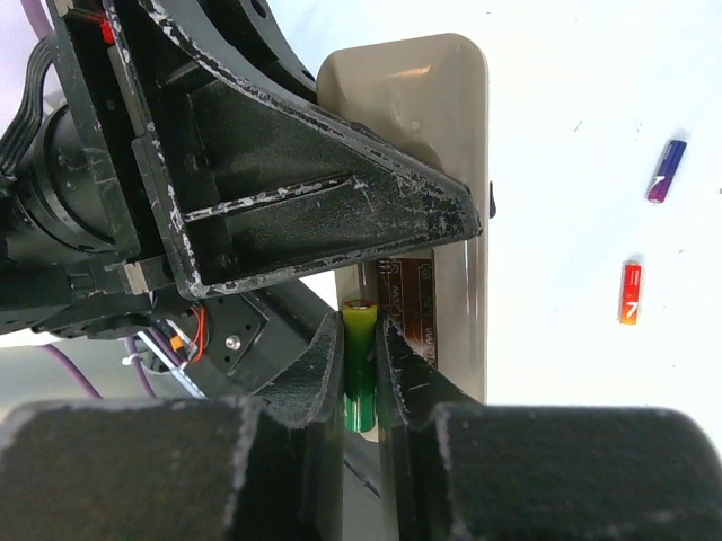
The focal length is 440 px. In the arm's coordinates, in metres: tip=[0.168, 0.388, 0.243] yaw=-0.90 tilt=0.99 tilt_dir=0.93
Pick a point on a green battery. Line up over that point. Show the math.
Green battery: at (359, 312)
Where the gripper would land: (468, 306)
Offset right in the image ≈ 0.006 m (as if seen from straight overhead; perspective puts the point's pixel left of the landing spot)
Offset up in the image ≈ 0.004 m
Image right, in the arm's axes = (cos(yaw), sin(yaw)) = (cos(-0.90), sin(-0.90)) = (0.622, -0.783)
Image up, in the arm's axes = (-sin(yaw), cos(yaw)) = (0.783, 0.622)
Move = offset right × image right + offset up × image up = 0.006 × (0.622, -0.783) + 0.004 × (0.783, 0.622) = (0.007, -0.002) m
Goal = tip + move = (0.168, 0.388) + (0.007, -0.002) = (0.175, 0.386) m
Distance to move = √(0.007² + (-0.002)²) = 0.007 m
Lined up to begin with (within 0.02 m)? 0.007 < 0.02, so yes
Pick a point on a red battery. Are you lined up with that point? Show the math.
Red battery: at (633, 269)
Where the gripper would land: (468, 306)
Offset right in the image ≈ 0.117 m
Offset up in the image ≈ 0.027 m
Image right, in the arm's axes = (cos(yaw), sin(yaw)) = (cos(-0.90), sin(-0.90)) = (0.622, -0.783)
Image up, in the arm's axes = (-sin(yaw), cos(yaw)) = (0.783, 0.622)
Move = offset right × image right + offset up × image up = 0.117 × (0.622, -0.783) + 0.027 × (0.783, 0.622) = (0.094, -0.075) m
Goal = tip + move = (0.168, 0.388) + (0.094, -0.075) = (0.262, 0.313) m
Distance to move = √(0.094² + (-0.075)²) = 0.120 m
Lined up (within 0.02 m)? 0.120 ≥ 0.02, so no
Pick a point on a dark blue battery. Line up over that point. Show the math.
Dark blue battery: at (675, 149)
Where the gripper would land: (468, 306)
Offset right in the image ≈ 0.144 m
Offset up in the image ≈ 0.109 m
Image right, in the arm's axes = (cos(yaw), sin(yaw)) = (cos(-0.90), sin(-0.90)) = (0.622, -0.783)
Image up, in the arm's axes = (-sin(yaw), cos(yaw)) = (0.783, 0.622)
Move = offset right × image right + offset up × image up = 0.144 × (0.622, -0.783) + 0.109 × (0.783, 0.622) = (0.175, -0.045) m
Goal = tip + move = (0.168, 0.388) + (0.175, -0.045) = (0.343, 0.343) m
Distance to move = √(0.175² + (-0.045)²) = 0.181 m
Lined up to begin with (within 0.02 m)? 0.181 ≥ 0.02, so no
